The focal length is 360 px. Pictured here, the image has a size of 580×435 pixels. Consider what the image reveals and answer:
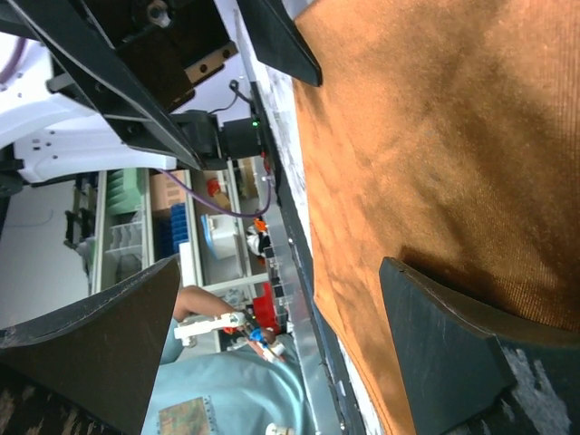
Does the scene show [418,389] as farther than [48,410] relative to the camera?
Yes

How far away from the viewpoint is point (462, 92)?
8.8 cm

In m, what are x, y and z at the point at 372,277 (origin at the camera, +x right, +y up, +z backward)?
(0.043, -0.031, -0.192)

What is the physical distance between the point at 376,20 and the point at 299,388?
1.151 meters

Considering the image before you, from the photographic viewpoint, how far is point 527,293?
82mm

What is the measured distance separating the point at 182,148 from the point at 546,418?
0.569 ft

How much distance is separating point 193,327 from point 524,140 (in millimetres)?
1105

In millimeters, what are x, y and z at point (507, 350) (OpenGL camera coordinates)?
(38, -23, -62)

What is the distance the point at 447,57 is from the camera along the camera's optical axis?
0.090 m

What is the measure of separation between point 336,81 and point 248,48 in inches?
17.91

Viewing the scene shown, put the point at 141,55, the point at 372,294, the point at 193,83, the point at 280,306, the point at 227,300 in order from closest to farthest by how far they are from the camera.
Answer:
the point at 372,294, the point at 141,55, the point at 193,83, the point at 280,306, the point at 227,300

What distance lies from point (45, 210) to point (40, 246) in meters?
0.343

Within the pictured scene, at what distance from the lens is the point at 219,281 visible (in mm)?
2377

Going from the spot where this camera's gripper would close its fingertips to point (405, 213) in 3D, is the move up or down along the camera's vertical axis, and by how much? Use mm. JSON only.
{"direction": "up", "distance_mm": 22}

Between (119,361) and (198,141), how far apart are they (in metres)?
0.461

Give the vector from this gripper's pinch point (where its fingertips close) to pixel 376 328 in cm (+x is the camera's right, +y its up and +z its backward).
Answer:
(5.4, -4.2, -5.2)

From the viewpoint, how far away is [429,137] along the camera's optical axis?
0.108 m

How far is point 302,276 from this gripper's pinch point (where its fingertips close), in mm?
337

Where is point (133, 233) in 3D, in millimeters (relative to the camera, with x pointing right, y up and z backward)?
(-1115, -98, -2486)

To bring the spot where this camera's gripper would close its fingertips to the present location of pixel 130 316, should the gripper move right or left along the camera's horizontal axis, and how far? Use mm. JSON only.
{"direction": "left", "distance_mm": 42}

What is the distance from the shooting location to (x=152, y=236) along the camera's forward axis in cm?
245.1

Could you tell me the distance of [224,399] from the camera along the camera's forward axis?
108.9cm

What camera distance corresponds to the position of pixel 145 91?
0.183 meters

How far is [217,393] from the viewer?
43.25 inches

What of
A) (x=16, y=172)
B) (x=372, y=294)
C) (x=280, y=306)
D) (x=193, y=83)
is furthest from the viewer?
(x=280, y=306)

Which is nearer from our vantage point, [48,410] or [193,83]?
[48,410]

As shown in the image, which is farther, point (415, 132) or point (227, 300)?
point (227, 300)
